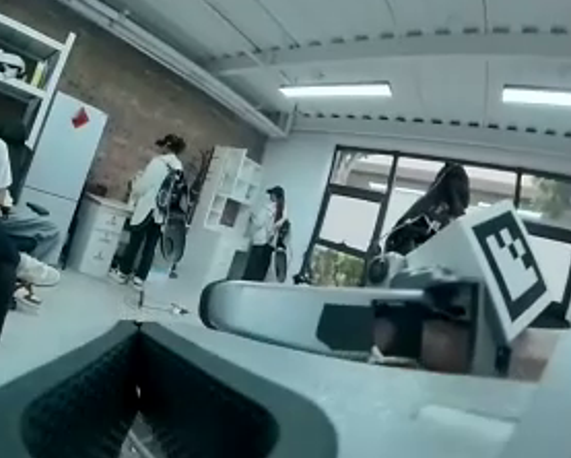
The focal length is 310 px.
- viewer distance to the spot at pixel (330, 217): 5.08 m
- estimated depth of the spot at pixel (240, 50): 3.29 m
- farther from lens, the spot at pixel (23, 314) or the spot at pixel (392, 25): the spot at pixel (392, 25)
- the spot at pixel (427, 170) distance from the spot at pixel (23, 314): 4.90 m
